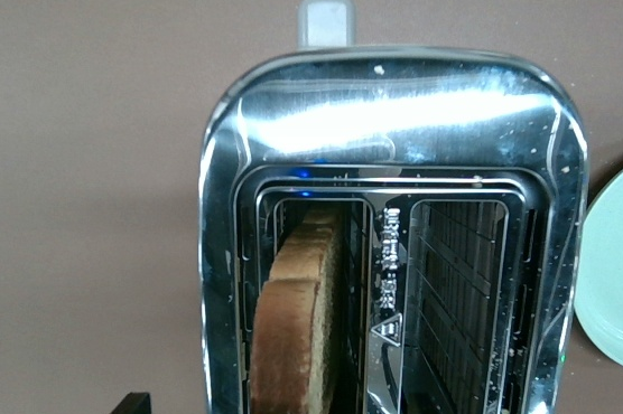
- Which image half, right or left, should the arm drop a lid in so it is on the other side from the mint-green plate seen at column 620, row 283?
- left
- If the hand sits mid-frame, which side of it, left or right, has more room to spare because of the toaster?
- left
